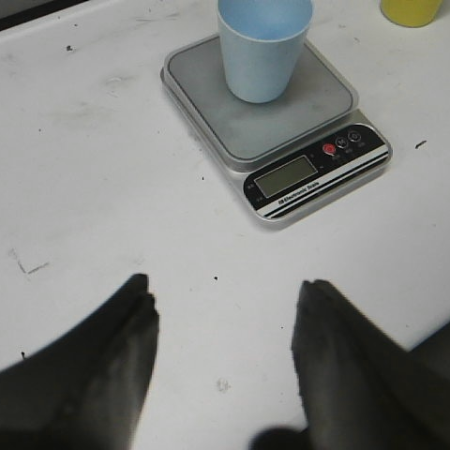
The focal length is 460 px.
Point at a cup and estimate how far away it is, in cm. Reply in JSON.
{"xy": [262, 51], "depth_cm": 34.8}
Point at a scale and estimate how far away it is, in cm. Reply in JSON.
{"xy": [292, 152], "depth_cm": 41.1}
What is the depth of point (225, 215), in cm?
40.2
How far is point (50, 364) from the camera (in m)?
0.076
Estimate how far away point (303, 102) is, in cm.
42.4
